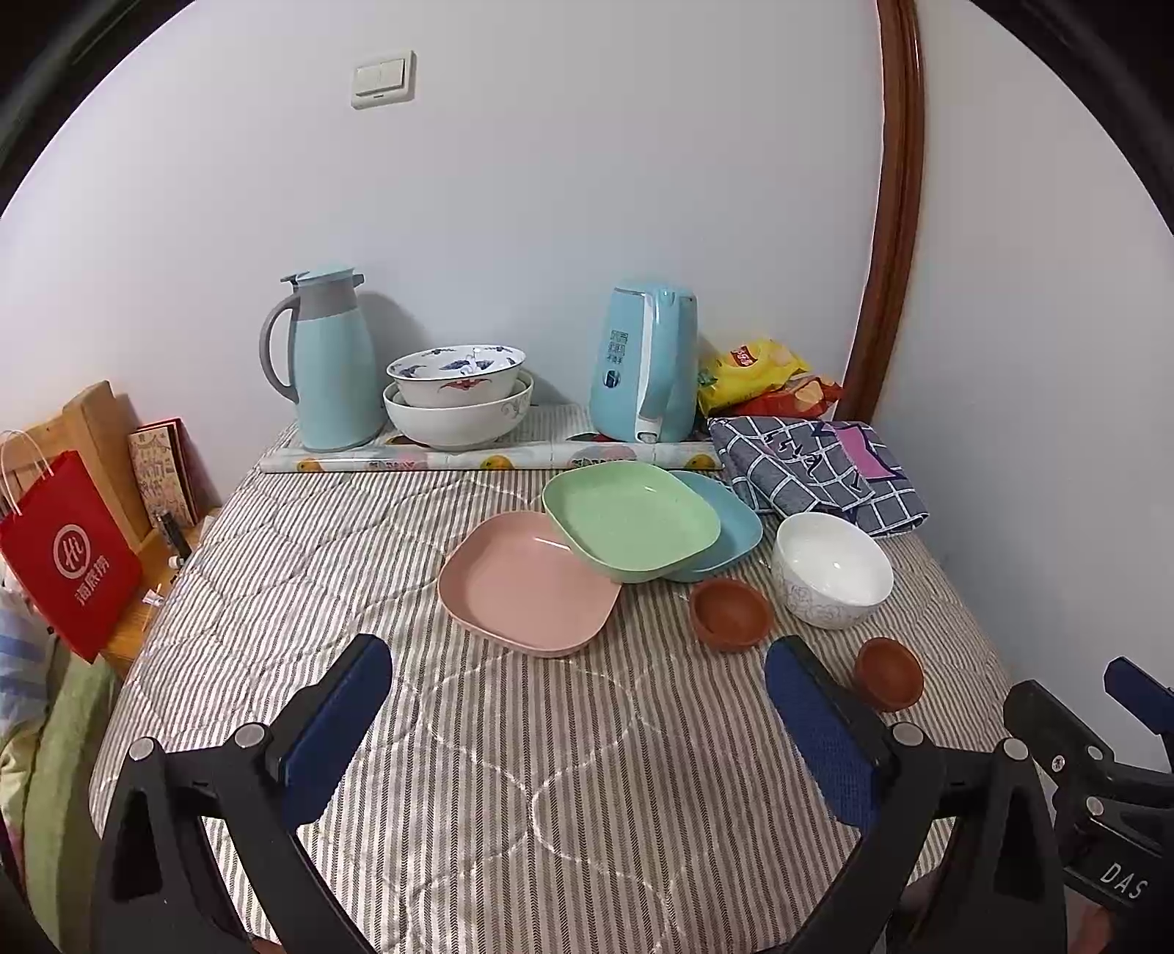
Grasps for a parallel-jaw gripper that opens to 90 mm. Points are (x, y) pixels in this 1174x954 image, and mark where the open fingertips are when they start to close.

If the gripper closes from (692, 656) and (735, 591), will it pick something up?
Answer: Yes

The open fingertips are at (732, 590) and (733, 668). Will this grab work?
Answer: Yes

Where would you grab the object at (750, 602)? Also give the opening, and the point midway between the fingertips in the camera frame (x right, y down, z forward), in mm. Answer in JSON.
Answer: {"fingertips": [[675, 638], [773, 649]], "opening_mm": 84, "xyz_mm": [117, 108, 340]}

